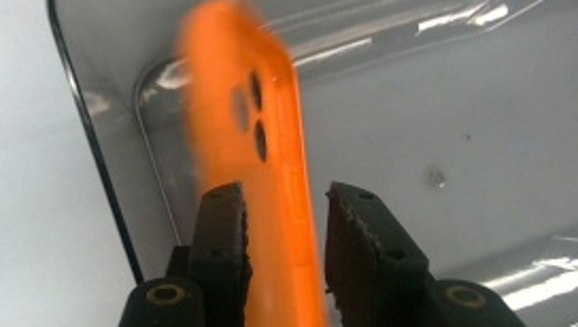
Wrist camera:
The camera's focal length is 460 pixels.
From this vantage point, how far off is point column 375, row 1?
Looks like 0.21 metres.
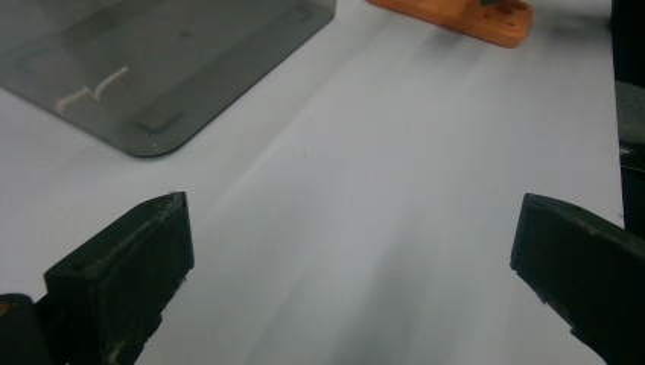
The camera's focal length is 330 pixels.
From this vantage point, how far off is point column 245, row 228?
Looks like 0.16 metres.
